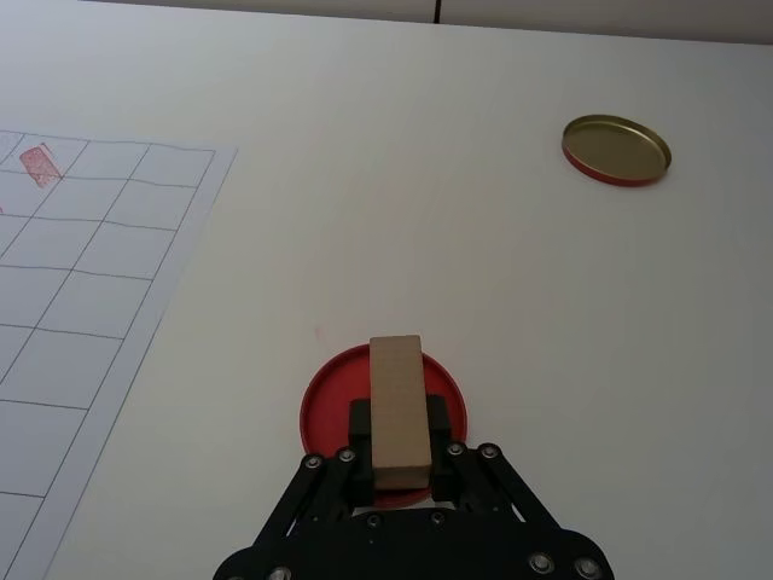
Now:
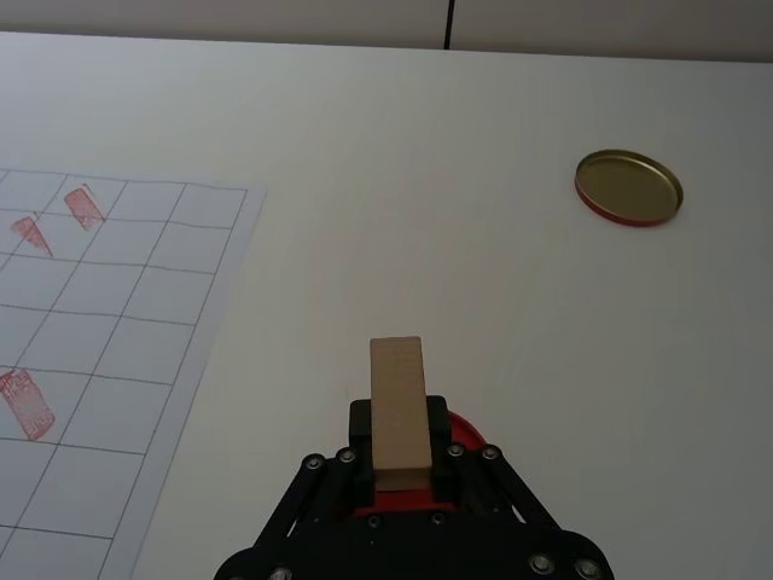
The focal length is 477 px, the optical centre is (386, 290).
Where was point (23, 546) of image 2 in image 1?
out of view
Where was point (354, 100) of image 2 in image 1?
[332, 68]
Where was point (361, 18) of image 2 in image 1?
out of view
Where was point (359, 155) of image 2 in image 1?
[335, 117]
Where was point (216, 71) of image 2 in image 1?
[192, 41]
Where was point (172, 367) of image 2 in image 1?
[123, 322]
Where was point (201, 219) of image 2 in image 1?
[165, 176]
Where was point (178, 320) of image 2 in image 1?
[134, 275]
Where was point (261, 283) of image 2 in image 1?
[226, 238]
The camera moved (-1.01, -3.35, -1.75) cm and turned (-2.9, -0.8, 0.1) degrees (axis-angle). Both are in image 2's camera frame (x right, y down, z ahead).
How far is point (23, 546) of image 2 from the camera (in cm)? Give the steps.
In image 1: out of view, so can't triangulate
Depth by eye ≈ 18.9 cm
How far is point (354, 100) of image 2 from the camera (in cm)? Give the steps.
In image 1: (332, 68)
Lens distortion: small
Without the rotation = (332, 68) rotated by (2.9, 0.8, -0.1) degrees = (337, 38)
Disparity in y = 38 - 100 = -62 px
Pixels from centre = 38 - 290 = -252 px
Depth = (focal length * move down - pixels from centre * move ahead) / disparity = (477 * (-3.35) - (-252) * (-1.75)) / (-62) = (-1597.95 - 441) / (-62) = -2038.95 / (-62) = 32.9 cm
